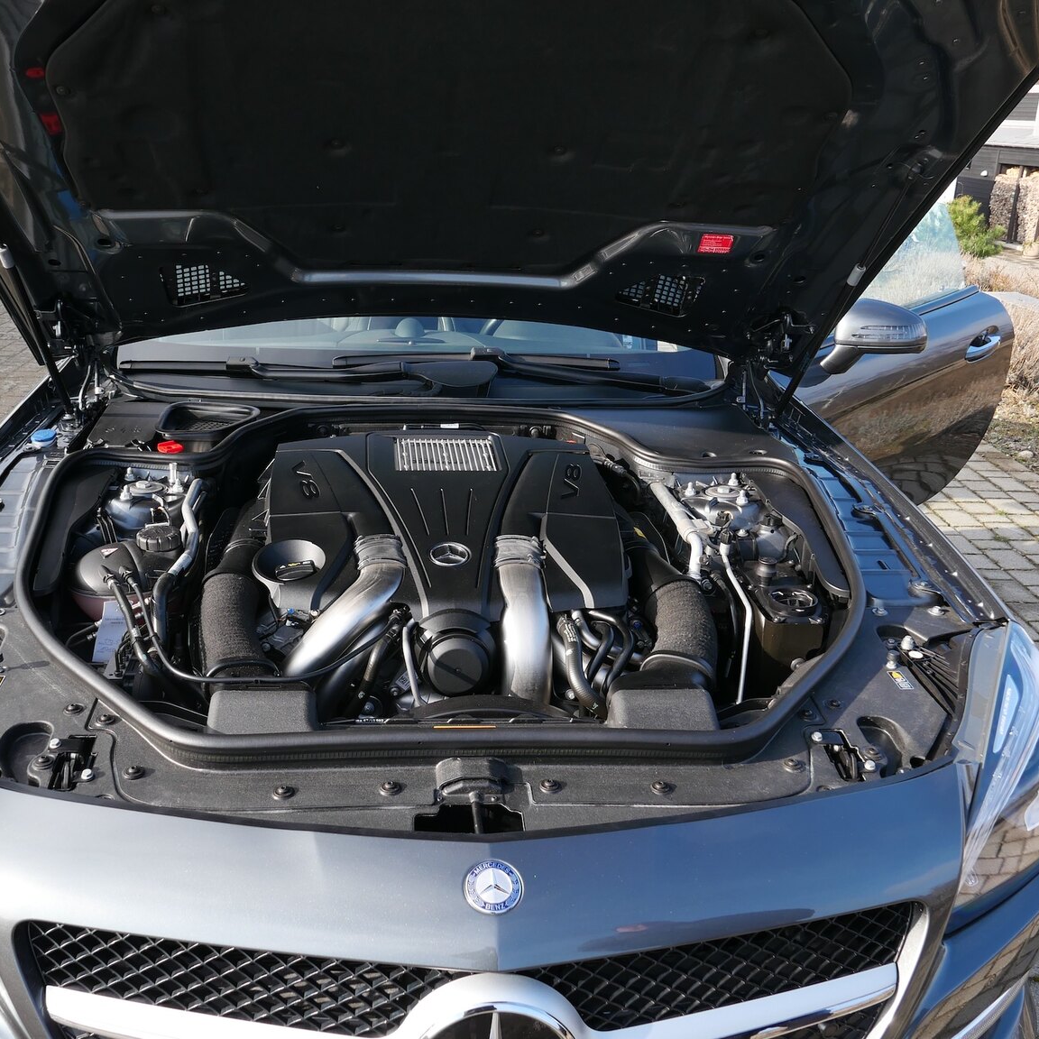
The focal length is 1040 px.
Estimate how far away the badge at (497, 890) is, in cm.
98.5
